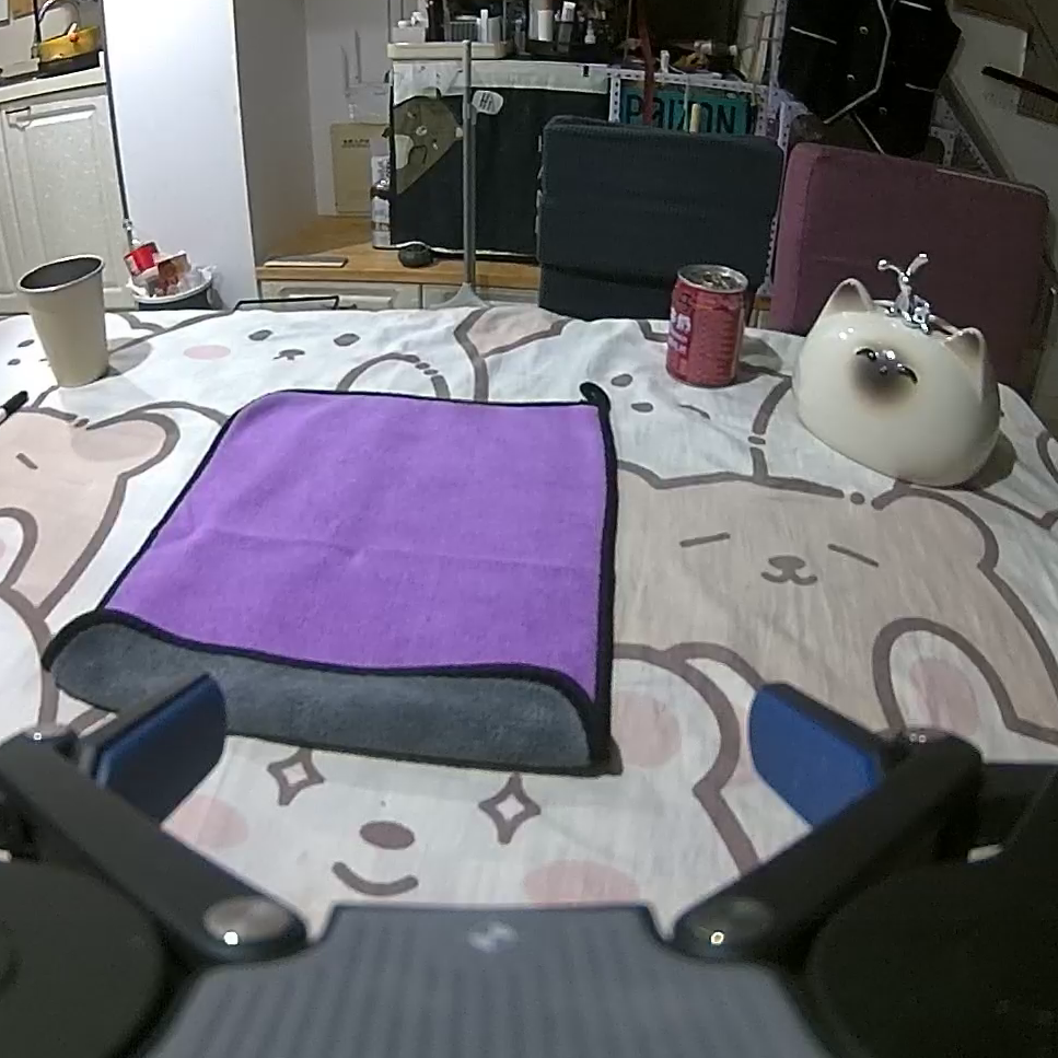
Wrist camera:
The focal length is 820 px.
Suppose you stand behind the camera facing the same way. Which shoulder, left or right, is the black pen seen at (x=18, y=400) farther from?
=> Right.
To put the paper cup seen at (x=66, y=301) on the opposite side of the red can seen at (x=705, y=336) in the camera's view, should it be moved right or left?
=> Right.
If you covered the half of the photo that does show the white cat-shaped ceramic seen at (x=899, y=391), which half would stay visible, left or right?
=> Left.
With image x growing to the right, if the target is the red can seen at (x=705, y=336) and the gripper is at the black pen seen at (x=18, y=400), is the error (target x minus gripper x) positive or negative?
=> Positive.
If the white cat-shaped ceramic seen at (x=899, y=391) were pushed straight toward the paper cup seen at (x=66, y=301), which way would it move from the camera's view, left or right?
=> Left.
